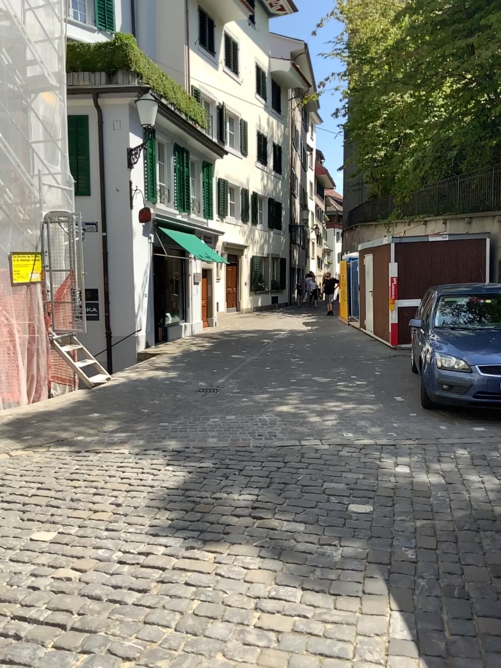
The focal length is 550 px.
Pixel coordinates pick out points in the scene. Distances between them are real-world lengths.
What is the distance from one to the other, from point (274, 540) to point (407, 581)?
2.73 feet

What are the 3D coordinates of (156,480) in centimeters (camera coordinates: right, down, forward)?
(-76, 119, 446)

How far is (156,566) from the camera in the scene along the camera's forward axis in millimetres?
3051

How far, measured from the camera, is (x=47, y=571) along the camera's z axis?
9.96 ft

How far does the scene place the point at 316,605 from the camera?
2664 millimetres

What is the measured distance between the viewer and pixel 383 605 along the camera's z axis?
2.65 metres

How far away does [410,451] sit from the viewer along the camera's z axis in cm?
500

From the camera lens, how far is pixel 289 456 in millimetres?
4949

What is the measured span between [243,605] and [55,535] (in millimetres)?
1459

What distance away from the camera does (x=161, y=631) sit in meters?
2.44

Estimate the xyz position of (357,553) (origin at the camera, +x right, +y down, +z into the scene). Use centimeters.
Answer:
(60, 126, 317)

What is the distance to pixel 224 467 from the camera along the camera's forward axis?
472cm

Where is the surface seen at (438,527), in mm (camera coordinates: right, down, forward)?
(1172, 1224, 3482)

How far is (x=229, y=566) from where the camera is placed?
119 inches
